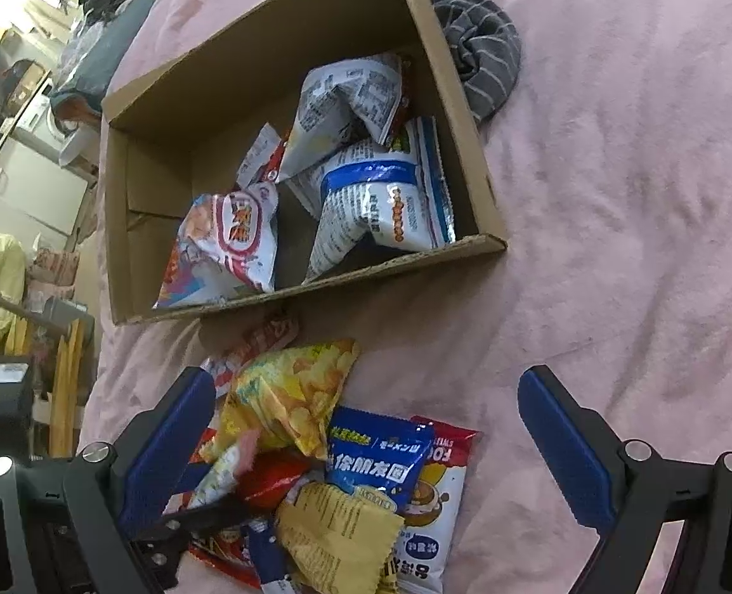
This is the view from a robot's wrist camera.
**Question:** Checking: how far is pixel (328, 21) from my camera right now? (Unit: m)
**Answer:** 0.218

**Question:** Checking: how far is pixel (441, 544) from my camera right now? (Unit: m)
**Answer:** 0.169

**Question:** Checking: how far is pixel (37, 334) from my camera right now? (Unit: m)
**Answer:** 1.324

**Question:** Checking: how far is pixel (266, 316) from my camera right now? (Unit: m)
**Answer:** 0.297

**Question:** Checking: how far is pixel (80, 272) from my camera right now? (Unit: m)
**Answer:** 1.867

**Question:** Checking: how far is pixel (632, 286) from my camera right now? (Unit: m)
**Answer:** 0.176

